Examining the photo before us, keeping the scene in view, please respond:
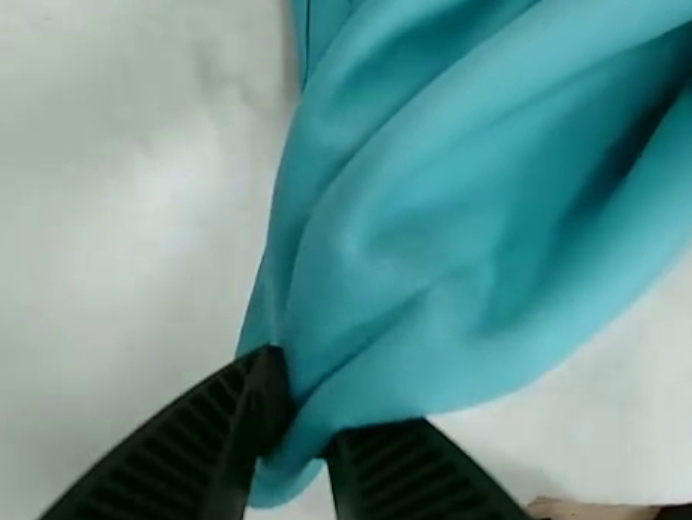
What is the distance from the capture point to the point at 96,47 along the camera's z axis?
0.219m

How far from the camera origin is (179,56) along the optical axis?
0.218 metres

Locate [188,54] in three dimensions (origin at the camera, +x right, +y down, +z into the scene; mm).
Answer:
(-51, -66, 218)

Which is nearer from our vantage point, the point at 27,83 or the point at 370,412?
the point at 370,412

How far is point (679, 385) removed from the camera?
243 millimetres

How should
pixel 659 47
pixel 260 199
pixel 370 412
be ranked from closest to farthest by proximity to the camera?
pixel 370 412
pixel 659 47
pixel 260 199

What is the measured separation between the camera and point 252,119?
223 millimetres

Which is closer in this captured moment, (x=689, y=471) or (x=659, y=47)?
(x=659, y=47)

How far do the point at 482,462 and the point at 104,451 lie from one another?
14.8 centimetres

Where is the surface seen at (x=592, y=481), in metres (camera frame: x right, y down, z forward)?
(0.092, 0.083, 0.256)

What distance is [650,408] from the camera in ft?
0.807

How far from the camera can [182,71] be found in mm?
219

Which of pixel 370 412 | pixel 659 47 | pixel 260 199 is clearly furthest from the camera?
pixel 260 199

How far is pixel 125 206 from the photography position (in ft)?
0.768

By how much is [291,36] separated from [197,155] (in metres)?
0.050

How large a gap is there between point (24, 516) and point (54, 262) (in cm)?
11.4

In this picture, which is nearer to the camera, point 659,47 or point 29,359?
point 659,47

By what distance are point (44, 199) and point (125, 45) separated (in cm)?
6.1

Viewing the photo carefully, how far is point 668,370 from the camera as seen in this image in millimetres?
242

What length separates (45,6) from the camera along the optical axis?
216 millimetres

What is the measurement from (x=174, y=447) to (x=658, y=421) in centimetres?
20.2

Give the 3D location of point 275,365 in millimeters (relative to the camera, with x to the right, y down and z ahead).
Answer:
(-14, 20, 130)

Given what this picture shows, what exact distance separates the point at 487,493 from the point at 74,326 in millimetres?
195
